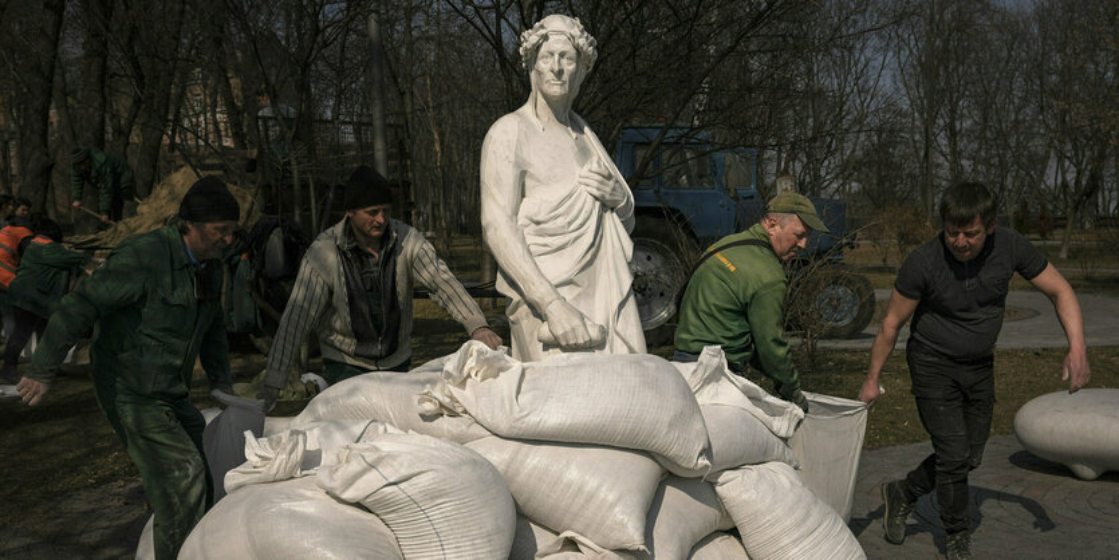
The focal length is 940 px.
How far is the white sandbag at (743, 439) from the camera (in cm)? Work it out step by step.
Endpoints: (708, 457), (795, 457)
Physical size ~ 29.1 cm
Size in the image = 795 - 708 = 87 px
Depth = focal length * physical size / size in the image = 940 * 29.1 / 87 = 314.4 cm
